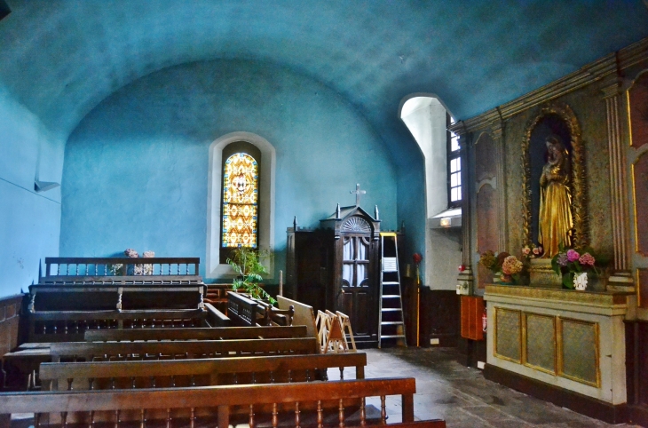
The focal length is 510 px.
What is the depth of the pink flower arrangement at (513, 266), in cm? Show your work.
Edges: (502, 265), (523, 265)
Real span ≈ 24.5 cm
Span in the image = 523 - 502 = 21 px
Distance = focal length * real span / span in the image = 510 * 24.5 / 21 = 595.0 cm
